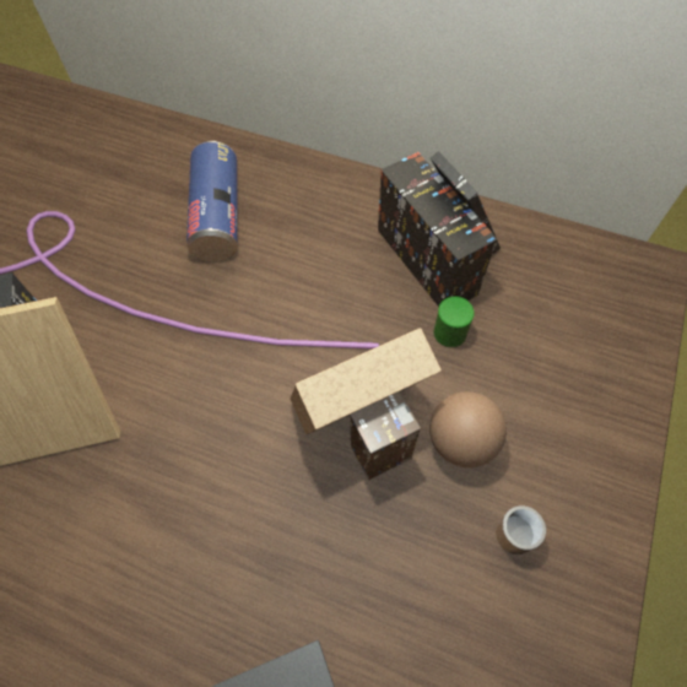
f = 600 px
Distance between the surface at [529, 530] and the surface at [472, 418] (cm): 11.2 centimeters
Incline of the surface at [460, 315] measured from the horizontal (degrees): 0 degrees
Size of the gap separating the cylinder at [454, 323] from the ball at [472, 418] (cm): 6.5 centimeters
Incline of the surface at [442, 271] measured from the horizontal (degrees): 90 degrees
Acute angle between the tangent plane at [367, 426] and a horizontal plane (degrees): 1 degree
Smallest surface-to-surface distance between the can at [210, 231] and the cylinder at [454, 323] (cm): 22.5 centimeters
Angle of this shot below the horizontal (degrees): 62 degrees
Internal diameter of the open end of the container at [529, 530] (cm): 2.9 centimeters
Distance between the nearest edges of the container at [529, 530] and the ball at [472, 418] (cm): 4.2 centimeters
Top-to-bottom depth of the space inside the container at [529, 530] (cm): 2.7 centimeters
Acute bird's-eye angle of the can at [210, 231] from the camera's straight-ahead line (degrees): 3 degrees
